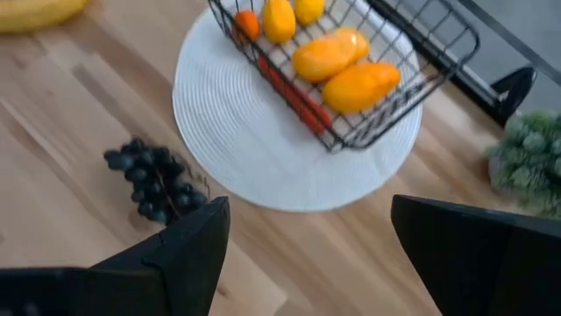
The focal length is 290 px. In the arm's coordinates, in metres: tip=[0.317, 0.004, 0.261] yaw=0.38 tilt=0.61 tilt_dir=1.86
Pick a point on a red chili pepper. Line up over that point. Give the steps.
Red chili pepper: pixel (316, 124)
Where the gripper would land: (281, 223)
Offset right in the image: about 0.047 m
Offset up in the image: about 0.130 m
Image right, in the arm's axes = (cos(yaw), sin(yaw)) = (cos(0.38), sin(0.38)) = (0.929, 0.371)
Image up, in the arm's axes = (-sin(yaw), cos(yaw)) = (-0.371, 0.929)
Move = offset right * image right + offset up * image up = 0.047 * (0.929, 0.371) + 0.130 * (-0.371, 0.929) = (-0.005, 0.138) m
New position = tip + move = (0.317, 0.004) + (-0.005, 0.138) = (0.312, 0.142) m
Distance to move = sqrt((-0.005)^2 + 0.138^2) = 0.138 m
Lined up before moving (within 0.02 m)? 0.138 >= 0.02, so no
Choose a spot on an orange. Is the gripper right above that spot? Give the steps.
Orange: pixel (246, 18)
Where the gripper would land: (281, 223)
Offset right in the image: about -0.053 m
Offset up in the image: about 0.278 m
Image right, in the arm's axes = (cos(yaw), sin(yaw)) = (cos(0.38), sin(0.38)) = (0.929, 0.371)
Image up, in the arm's axes = (-sin(yaw), cos(yaw)) = (-0.371, 0.929)
Move = offset right * image right + offset up * image up = -0.053 * (0.929, 0.371) + 0.278 * (-0.371, 0.929) = (-0.152, 0.239) m
New position = tip + move = (0.317, 0.004) + (-0.152, 0.239) = (0.165, 0.243) m
Distance to move = sqrt((-0.152)^2 + 0.239^2) = 0.283 m
Lined up (within 0.02 m)? 0.283 >= 0.02, so no
